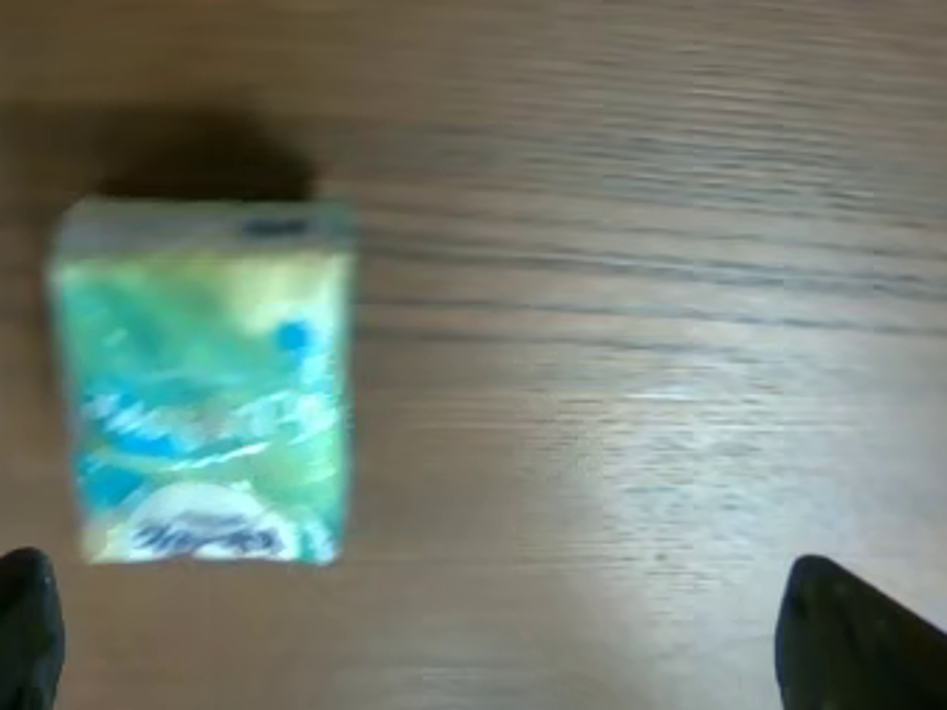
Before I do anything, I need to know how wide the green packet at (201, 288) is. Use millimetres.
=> Somewhere near 50 millimetres.
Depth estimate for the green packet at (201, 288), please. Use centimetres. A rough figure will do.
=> 16 centimetres.
